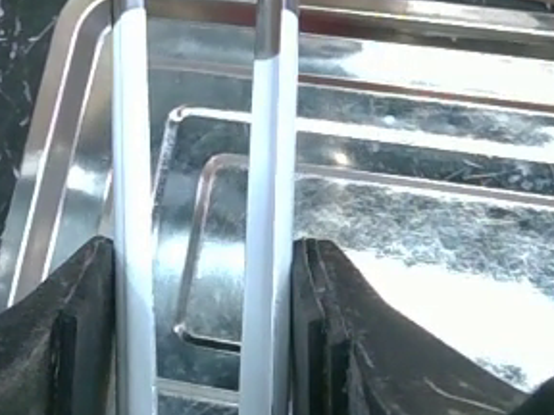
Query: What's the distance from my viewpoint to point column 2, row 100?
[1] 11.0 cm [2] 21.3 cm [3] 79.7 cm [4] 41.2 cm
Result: 4
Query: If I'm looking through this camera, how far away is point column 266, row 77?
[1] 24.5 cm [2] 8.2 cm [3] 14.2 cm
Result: 3
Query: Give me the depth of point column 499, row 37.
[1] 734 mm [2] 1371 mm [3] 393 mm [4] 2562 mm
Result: 3
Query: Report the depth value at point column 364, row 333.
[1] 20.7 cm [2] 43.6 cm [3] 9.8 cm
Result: 3
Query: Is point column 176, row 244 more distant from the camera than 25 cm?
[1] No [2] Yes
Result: 2
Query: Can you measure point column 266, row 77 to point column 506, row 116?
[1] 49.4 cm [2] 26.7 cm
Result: 2
